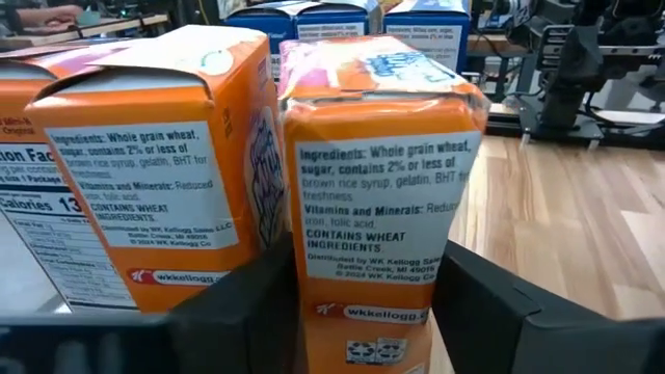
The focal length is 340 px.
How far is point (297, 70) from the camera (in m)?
0.08
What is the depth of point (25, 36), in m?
2.45
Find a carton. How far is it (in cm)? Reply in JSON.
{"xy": [158, 124], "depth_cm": 7.4}
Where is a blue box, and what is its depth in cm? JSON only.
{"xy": [340, 19], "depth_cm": 17.7}
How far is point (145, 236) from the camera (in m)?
0.09
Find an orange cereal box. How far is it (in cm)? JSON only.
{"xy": [384, 115], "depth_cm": 6.0}
